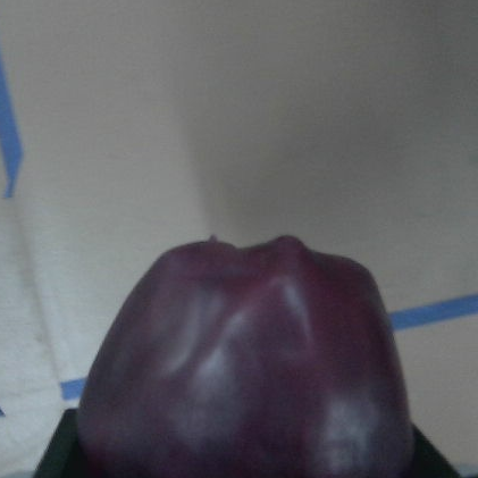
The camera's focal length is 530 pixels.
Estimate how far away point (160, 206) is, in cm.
24.6
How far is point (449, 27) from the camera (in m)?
0.232
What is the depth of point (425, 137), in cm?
24.0
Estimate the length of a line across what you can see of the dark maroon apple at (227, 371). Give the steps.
Real size ≈ 9.5 cm
Endpoints: (89, 375), (400, 368)
Size in pixels = √((400 - 89)² + (375 - 368)²) = 311 px
